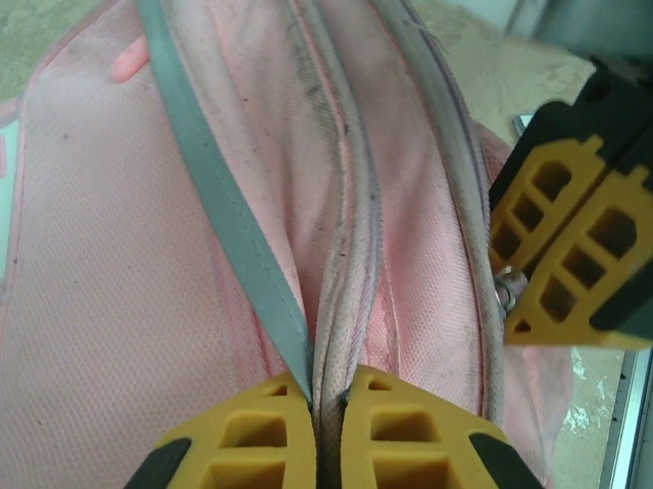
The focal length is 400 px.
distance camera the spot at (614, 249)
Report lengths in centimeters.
9.6 cm
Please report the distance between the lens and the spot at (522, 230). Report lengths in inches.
4.5 in
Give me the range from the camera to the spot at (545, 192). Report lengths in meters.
0.111 m
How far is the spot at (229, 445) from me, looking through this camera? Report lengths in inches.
2.6 in
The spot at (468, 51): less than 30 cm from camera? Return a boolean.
false
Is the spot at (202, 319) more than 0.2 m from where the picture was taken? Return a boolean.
false
